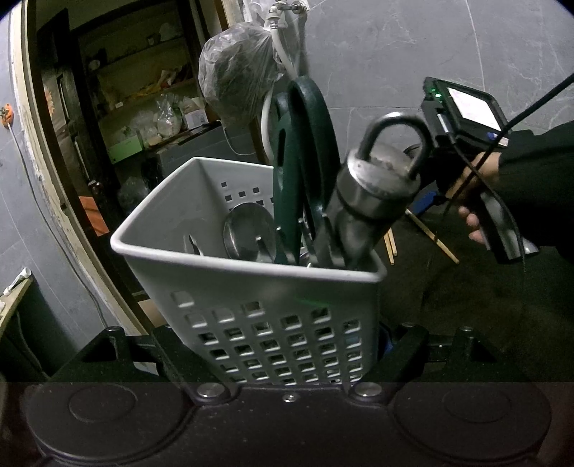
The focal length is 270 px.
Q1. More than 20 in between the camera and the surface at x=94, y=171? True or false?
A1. True.

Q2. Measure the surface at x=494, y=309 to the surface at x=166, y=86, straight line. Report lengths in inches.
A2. 82.7 in.

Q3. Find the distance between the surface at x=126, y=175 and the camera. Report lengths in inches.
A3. 64.6 in.

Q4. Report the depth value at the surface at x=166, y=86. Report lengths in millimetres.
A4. 1521 mm.

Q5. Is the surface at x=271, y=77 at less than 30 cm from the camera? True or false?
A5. False.

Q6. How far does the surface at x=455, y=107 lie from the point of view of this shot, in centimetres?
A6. 19.2 cm.

